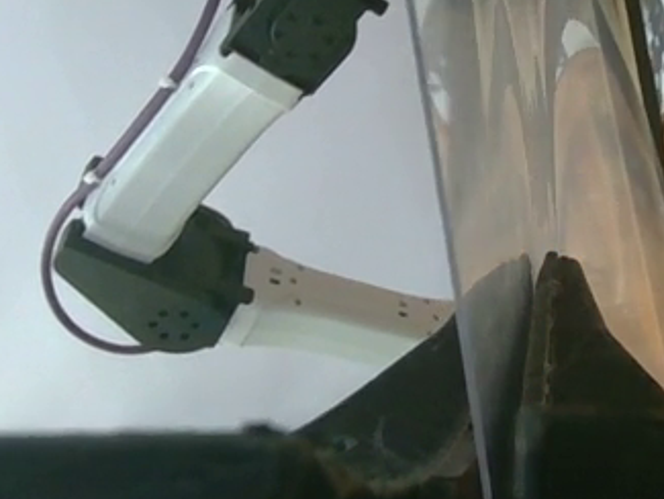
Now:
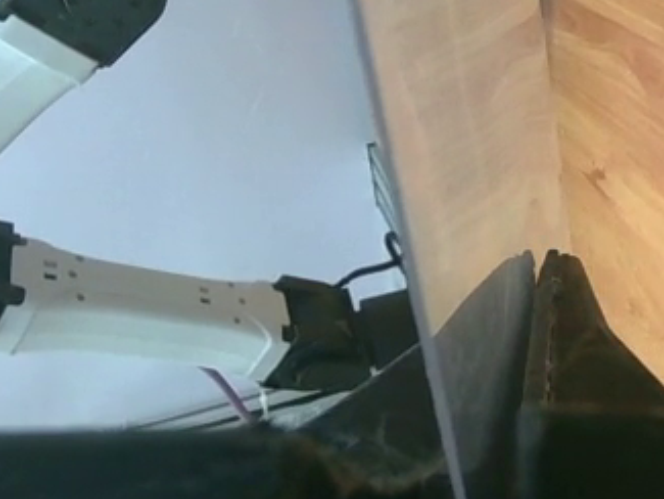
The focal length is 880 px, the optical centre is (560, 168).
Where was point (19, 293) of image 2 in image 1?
[249, 294]
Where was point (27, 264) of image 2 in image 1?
[257, 270]
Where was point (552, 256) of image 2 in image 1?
on the gripper
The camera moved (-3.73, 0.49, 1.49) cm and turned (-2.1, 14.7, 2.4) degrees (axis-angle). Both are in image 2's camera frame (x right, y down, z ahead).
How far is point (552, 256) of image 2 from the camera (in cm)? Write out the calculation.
In image 1: it moves with the camera, so can't triangulate
Depth by eye ≈ 13.6 cm
